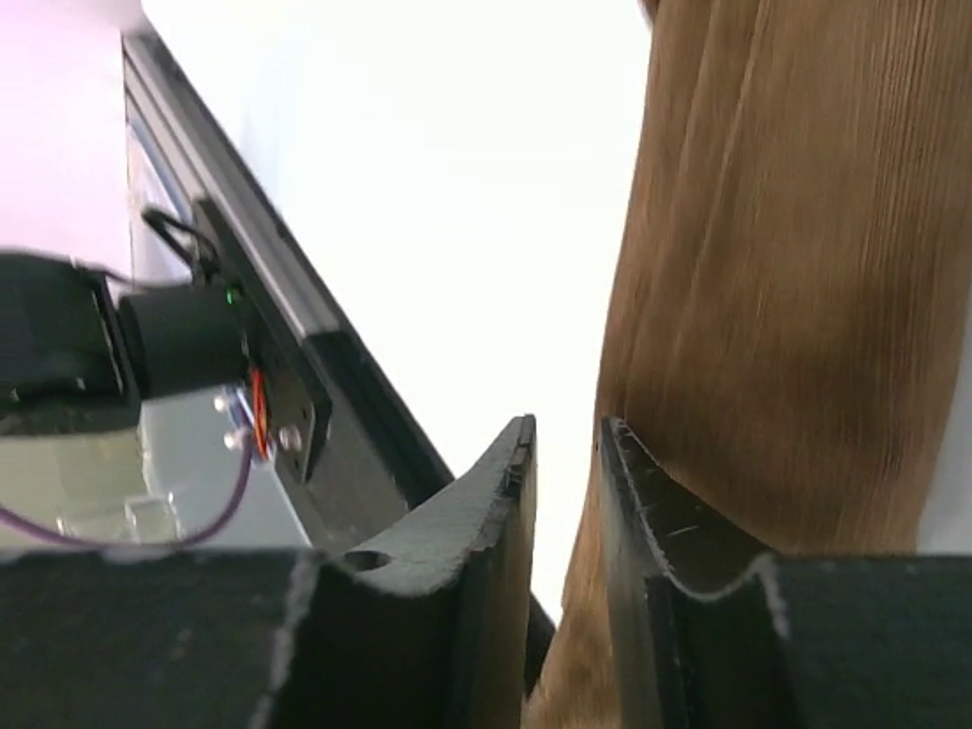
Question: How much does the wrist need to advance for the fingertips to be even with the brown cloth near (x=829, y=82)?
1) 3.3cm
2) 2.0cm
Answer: 2) 2.0cm

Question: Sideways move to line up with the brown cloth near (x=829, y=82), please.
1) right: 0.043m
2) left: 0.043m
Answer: 1) right: 0.043m

